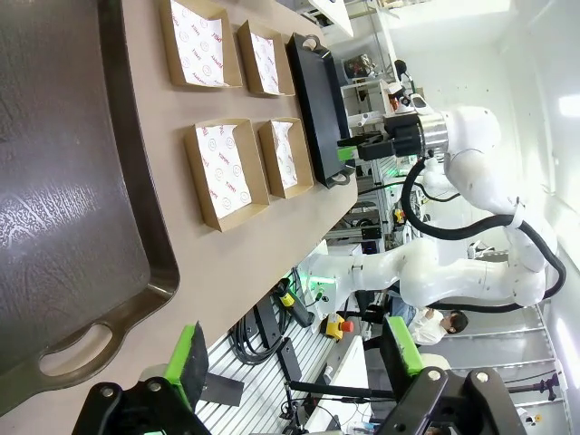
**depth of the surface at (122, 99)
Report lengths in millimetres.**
approx. 300 mm

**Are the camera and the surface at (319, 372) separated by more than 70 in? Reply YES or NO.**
NO

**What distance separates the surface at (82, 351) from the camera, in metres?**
approx. 0.25 m

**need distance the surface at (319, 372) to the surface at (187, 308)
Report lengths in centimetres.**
approx. 81 cm

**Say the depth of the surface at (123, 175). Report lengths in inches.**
approx. 12 in

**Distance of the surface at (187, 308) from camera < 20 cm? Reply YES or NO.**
NO

